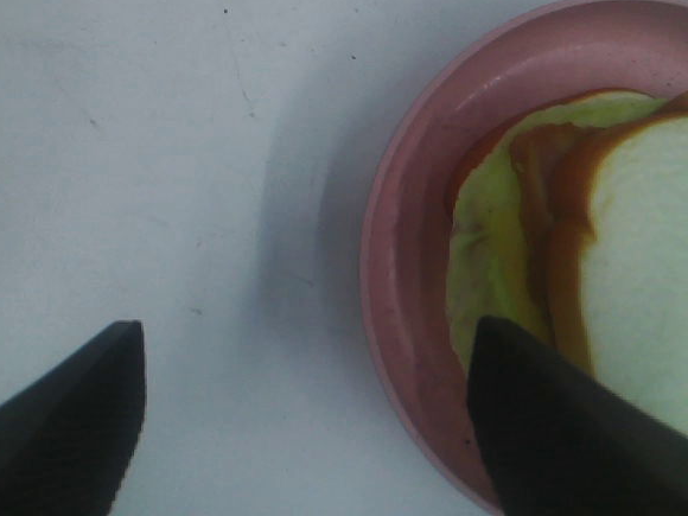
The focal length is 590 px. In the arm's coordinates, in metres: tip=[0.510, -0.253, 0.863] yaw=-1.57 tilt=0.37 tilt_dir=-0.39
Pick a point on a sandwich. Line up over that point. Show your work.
Sandwich: at (593, 267)
Spot straight below the gripper: (259, 280)
Offset right in the image ≈ 0.104 m
Offset up in the image ≈ 0.011 m
Image right, in the arm's axes = (cos(yaw), sin(yaw)) = (cos(-1.57), sin(-1.57)) = (0.001, -1.000)
Image up, in the arm's axes = (-sin(yaw), cos(yaw)) = (1.000, 0.001)
Move = offset right * image right + offset up * image up = 0.104 * (0.001, -1.000) + 0.011 * (1.000, 0.001) = (0.011, -0.104) m
New position = tip + move = (0.510, -0.253) + (0.011, -0.104) = (0.521, -0.357) m
Distance to move = sqrt(0.011^2 + (-0.104)^2) = 0.105 m
Lined up before the move (within 0.02 m)? 0.105 >= 0.02, so no
